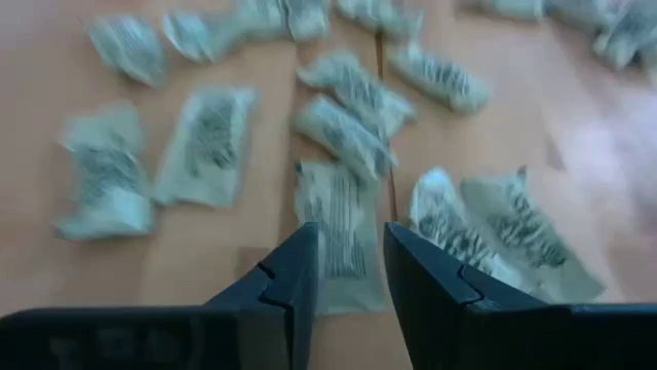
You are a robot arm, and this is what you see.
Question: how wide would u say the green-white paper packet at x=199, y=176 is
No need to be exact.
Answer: Around 31 millimetres.

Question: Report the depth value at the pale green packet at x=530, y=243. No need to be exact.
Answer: Around 126 millimetres.

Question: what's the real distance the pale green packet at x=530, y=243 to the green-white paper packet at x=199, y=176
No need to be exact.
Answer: Around 129 millimetres.

